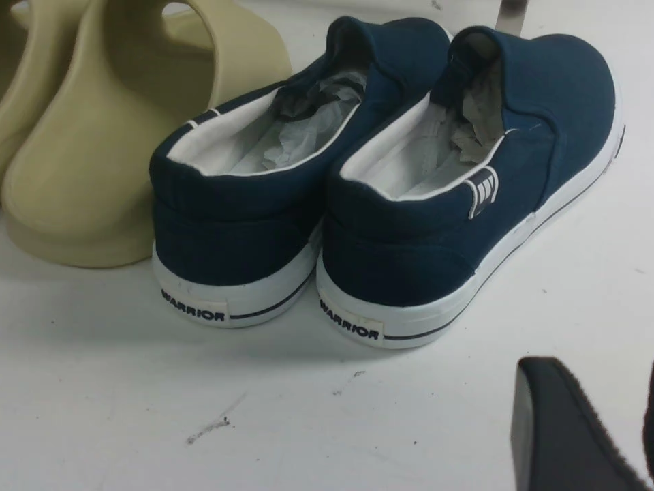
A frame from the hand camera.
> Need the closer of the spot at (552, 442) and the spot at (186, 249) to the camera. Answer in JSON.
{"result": "spot at (552, 442)"}
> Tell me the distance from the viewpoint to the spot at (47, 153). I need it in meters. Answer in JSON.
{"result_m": 0.313}
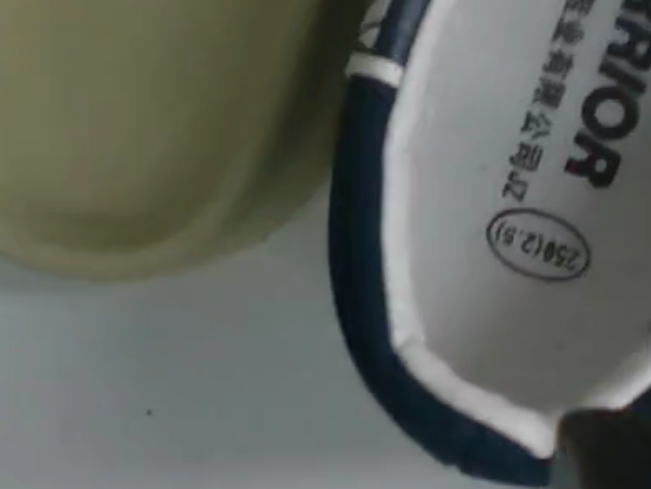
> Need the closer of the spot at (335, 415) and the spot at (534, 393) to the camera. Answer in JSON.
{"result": "spot at (534, 393)"}
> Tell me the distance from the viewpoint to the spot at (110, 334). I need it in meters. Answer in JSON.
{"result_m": 0.286}
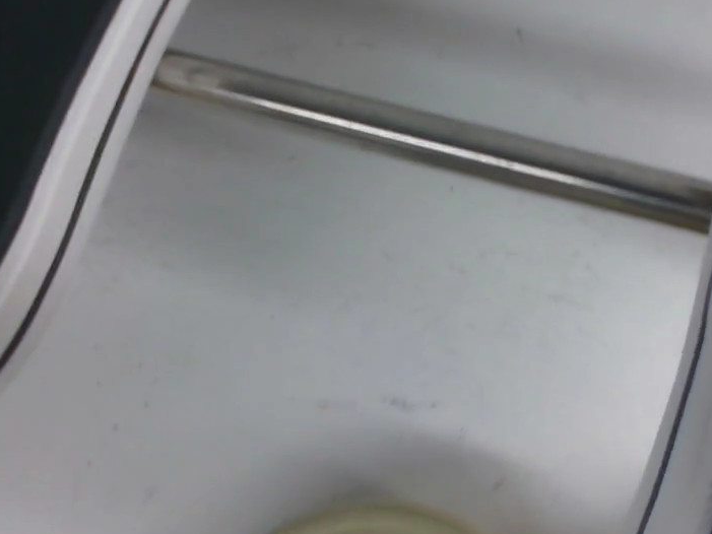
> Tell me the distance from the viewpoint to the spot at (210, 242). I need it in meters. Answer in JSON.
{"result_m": 0.270}
